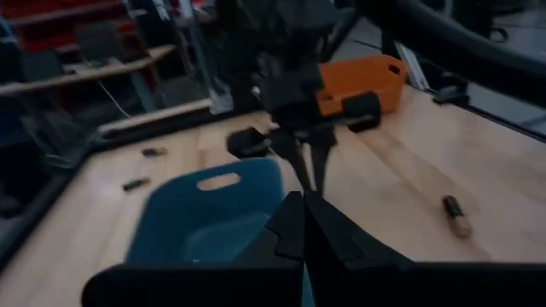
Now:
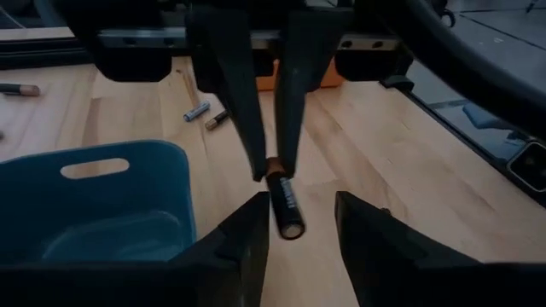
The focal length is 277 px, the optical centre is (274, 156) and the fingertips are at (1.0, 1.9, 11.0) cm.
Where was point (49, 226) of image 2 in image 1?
[188, 227]
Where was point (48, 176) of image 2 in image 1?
[188, 190]
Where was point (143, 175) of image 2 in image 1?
[251, 185]
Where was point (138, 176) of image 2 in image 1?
[247, 186]
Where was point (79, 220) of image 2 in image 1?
[207, 223]
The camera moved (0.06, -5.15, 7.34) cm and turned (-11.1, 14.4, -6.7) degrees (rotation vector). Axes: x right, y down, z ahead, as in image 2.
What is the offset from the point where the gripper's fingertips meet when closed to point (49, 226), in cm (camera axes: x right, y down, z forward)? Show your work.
In image 1: (188, 227)
Lens distortion: small
Without the rotation = (188, 227) rotated by (11.1, -14.4, 6.7) degrees = (102, 161)
Disparity in y = 161 − 226 = -65 px
Pixels from centre = 161 − 156 = 5 px
Depth = (focal length × move down − pixels from centre × move ahead) ÷ disparity = (277 × (-5.15) − 5 × 7.34) ÷ (-65) = (-1426.55 − 36.7) ÷ (-65) = -1463.25 ÷ (-65) = 22.5 cm
Right of the camera ≈ -18.6 cm
Down from the camera ≈ 5.8 cm
Offset = (right, down, depth) − fingertips = (-18.6, 5.8, 22.5) − (1.0, 1.9, 11.0) = (-19.6, 3.9, 11.5) cm
Is that point where the fingertips would close? no
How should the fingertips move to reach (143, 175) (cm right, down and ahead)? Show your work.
In image 1: (251, 185)
Lens distortion: small
Without the rotation = (251, 185) rotated by (11.1, -14.4, 6.7) degrees = (178, 124)
Disparity in y = 124 − 175 = -51 px
Pixels from centre = 124 − 156 = -32 px
Depth = (focal length × move down − pixels from centre × move ahead) ÷ disparity = (277 × (-5.15) − (-32) × 7.34) ÷ (-51) = (-1426.55 − (-234.88)) ÷ (-51) = -1191.67 ÷ (-51) = 23.4 cm
Right of the camera = (x − centre x) × depth ÷ focal length = (143 − 274) × 23.4 ÷ 277 = -11.1 cm
Down from the camera = (y − centre y) × depth ÷ focal length = (175 − 156) × 23.4 ÷ 277 = 1.6 cm
Offset = (right, down, depth) − fingertips = (-11.1, 1.6, 23.4) − (1.0, 1.9, 11.0) = (-12.1, -0.3, 12.4) cm
Is that point where the fingertips would close? no
